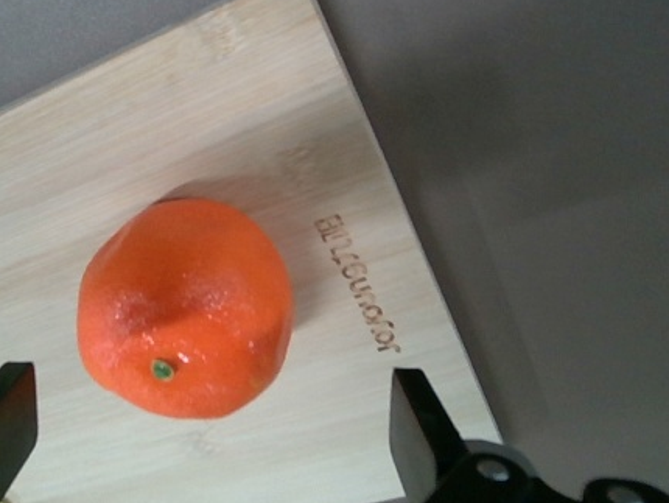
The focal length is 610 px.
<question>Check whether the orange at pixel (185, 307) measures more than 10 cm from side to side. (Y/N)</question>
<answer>N.</answer>
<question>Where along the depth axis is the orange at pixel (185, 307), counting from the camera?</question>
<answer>17.9 cm.</answer>
